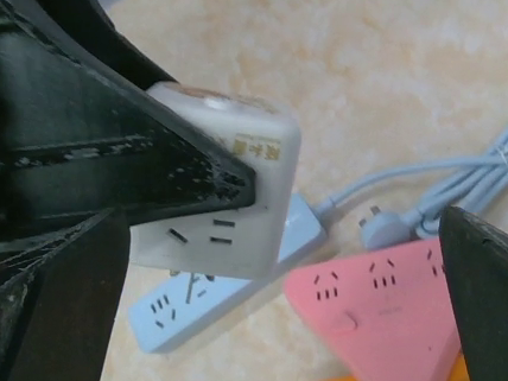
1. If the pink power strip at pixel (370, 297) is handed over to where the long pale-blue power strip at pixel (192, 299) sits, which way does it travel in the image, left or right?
Left.
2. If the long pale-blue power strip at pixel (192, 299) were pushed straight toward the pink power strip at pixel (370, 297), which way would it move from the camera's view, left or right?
Right.
